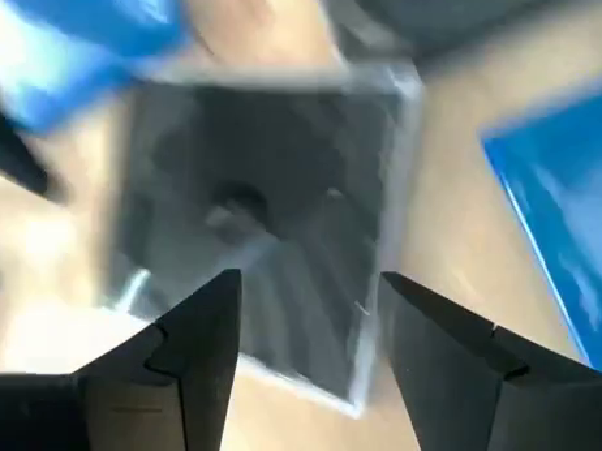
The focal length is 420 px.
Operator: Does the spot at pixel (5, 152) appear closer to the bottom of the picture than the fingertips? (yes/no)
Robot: No.
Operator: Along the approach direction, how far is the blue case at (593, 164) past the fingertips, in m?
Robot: About 0.028 m, forward only.
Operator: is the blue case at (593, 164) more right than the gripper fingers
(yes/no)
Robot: yes
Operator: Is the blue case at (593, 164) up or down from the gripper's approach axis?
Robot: Move up.
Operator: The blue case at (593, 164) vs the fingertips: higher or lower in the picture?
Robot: The blue case at (593, 164) is higher in the picture.
